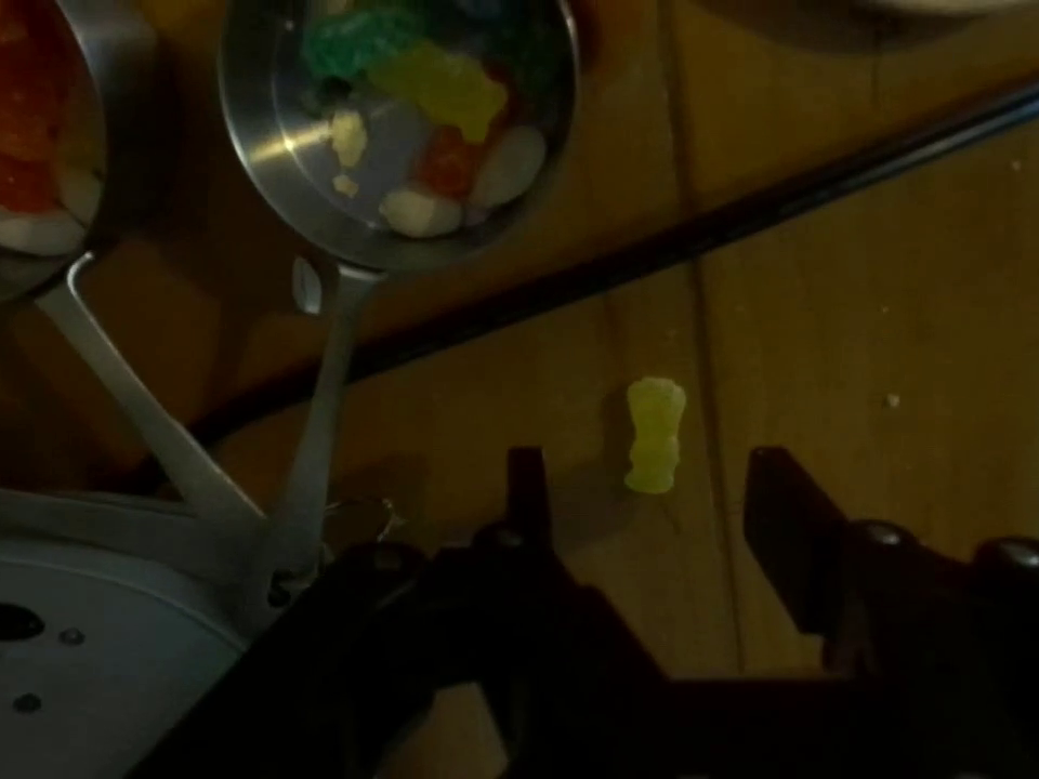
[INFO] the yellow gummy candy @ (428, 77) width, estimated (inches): 0.4
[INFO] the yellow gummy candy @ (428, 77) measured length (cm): 2.1
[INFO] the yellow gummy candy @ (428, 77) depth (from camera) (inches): 5.7
